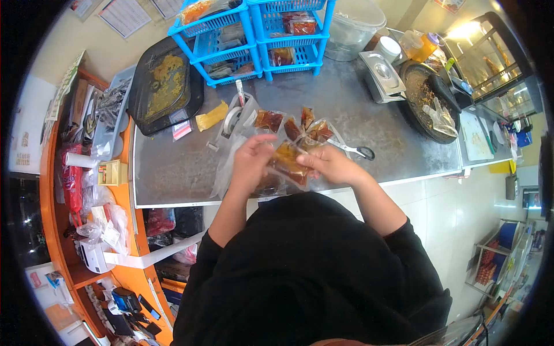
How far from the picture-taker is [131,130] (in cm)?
62.5

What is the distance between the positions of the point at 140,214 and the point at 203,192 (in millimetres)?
447

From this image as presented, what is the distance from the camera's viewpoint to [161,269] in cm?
102.9

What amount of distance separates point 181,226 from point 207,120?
1160 millimetres

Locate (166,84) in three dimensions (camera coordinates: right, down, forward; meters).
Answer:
(-0.516, -0.405, 0.591)

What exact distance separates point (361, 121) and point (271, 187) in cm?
38.2

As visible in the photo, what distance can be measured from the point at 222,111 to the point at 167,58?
457 millimetres

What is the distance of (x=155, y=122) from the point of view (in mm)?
577

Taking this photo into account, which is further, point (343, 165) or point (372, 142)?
point (372, 142)

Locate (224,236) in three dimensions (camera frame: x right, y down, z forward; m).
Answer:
(-0.114, 0.123, 0.328)

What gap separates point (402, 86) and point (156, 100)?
96.6 cm

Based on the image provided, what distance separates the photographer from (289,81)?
57.1cm

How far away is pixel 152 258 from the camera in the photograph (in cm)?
63.0

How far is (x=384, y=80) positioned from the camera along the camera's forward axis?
0.47 meters

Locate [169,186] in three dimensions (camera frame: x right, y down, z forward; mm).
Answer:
(-417, 40, 561)

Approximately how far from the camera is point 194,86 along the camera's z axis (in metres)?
0.57

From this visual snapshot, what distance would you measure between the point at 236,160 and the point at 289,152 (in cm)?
10.1

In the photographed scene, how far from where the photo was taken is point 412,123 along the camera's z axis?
0.55m

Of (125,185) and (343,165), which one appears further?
(125,185)

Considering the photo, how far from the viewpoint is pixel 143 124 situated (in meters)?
0.57
